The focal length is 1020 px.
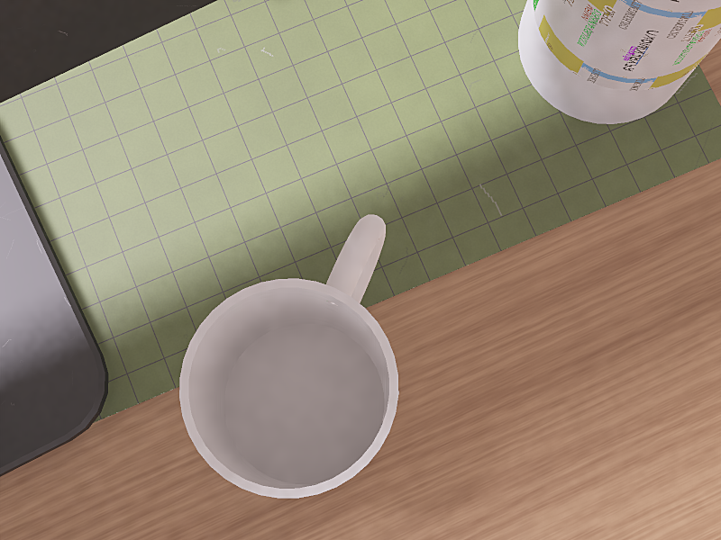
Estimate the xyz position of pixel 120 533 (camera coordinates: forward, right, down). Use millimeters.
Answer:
(411, -97, 106)

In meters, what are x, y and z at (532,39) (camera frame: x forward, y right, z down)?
(0.421, 0.071, -0.095)

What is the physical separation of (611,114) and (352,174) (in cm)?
11.2

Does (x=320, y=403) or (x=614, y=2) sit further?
(x=320, y=403)

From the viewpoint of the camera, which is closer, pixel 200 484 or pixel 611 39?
pixel 611 39

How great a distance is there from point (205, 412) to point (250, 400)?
56 millimetres

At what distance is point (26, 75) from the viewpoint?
0.975ft

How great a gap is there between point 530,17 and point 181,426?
0.723 feet

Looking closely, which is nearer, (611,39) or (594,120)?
(611,39)

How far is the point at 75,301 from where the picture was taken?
1.379 ft

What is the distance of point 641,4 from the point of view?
334 mm

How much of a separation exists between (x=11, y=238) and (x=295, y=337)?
0.12m

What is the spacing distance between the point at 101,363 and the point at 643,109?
0.25 m

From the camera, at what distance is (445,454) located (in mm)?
416

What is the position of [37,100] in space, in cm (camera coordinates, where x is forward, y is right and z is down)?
(44.5, -14.1, -7.4)

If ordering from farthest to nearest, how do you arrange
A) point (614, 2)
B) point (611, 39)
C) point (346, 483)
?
point (346, 483), point (611, 39), point (614, 2)

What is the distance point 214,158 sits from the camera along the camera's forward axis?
43.9 cm

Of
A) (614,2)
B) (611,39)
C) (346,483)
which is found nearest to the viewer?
(614,2)

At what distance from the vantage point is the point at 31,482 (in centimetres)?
41.5

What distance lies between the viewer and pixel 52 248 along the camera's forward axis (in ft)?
1.41

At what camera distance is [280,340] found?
0.42m

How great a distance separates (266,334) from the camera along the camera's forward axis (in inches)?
16.56

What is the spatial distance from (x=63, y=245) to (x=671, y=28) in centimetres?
25.7
